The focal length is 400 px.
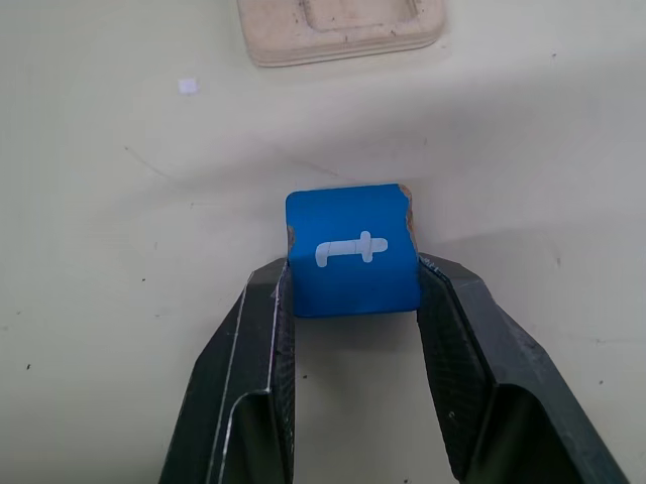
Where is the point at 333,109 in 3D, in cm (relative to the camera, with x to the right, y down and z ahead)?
(0.5, -3.9, 11.9)

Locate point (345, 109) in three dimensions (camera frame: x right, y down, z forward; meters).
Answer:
(0.008, -0.040, 0.119)

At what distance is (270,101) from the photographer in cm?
11.8

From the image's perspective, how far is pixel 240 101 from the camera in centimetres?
11.8

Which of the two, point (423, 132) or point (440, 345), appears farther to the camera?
point (423, 132)

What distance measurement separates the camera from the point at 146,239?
10.8cm

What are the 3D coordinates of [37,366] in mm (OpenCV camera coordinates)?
(-71, 32, 100)

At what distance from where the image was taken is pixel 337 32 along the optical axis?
112mm

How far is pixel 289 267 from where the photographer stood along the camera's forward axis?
9.1 centimetres

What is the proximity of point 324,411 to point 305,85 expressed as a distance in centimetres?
9.1

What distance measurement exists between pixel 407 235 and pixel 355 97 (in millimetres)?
50

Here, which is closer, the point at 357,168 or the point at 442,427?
the point at 442,427

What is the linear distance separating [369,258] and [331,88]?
5.8 centimetres

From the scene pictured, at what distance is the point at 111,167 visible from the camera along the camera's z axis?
0.11 metres

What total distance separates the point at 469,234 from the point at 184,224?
0.261 ft

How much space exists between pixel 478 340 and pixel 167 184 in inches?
3.51

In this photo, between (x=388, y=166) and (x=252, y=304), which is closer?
(x=252, y=304)

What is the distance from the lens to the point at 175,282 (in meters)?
0.11

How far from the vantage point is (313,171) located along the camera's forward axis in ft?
0.38

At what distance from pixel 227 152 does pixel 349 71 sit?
45 mm

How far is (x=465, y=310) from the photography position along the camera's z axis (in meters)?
0.07
